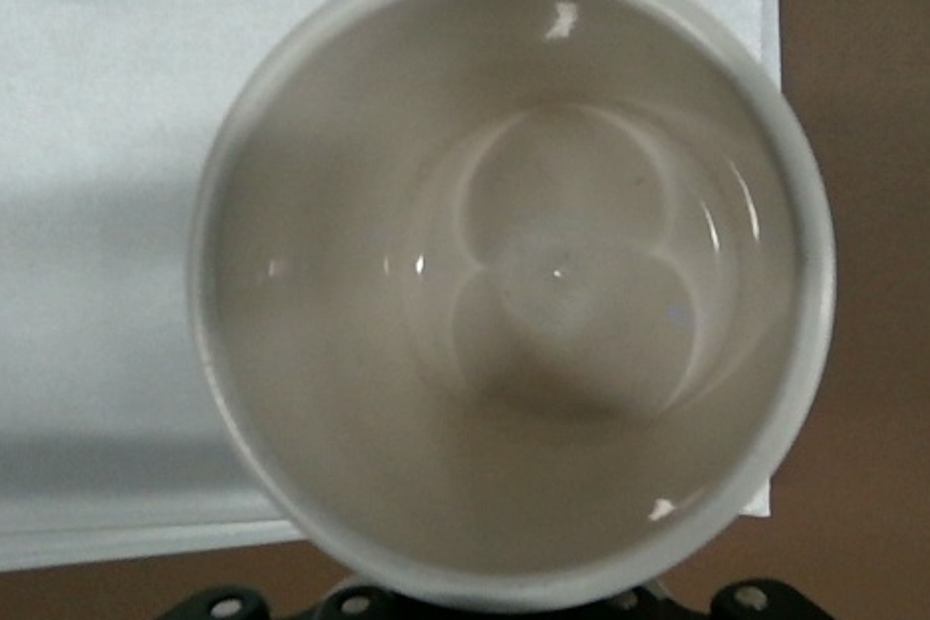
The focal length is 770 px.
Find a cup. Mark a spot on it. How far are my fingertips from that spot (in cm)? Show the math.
Where the fingertips would meet: at (508, 535), depth ≈ 16.4 cm
Cup: at (511, 253), depth ≈ 17.0 cm
Ahead = object depth - fingertip depth = 17.0 - 16.4 = 0.6 cm
Right of the fingertips ≈ 0.0 cm
Down from the fingertips ≈ -6.0 cm
Distance = sqrt(ahead^2 + right^2 + down^2) = sqrt(0.6^2 + 0.0^2 + (-6.0)^2) = 6.0 cm
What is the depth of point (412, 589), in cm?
10.7
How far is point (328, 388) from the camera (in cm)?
13.4
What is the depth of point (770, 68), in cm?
30.4
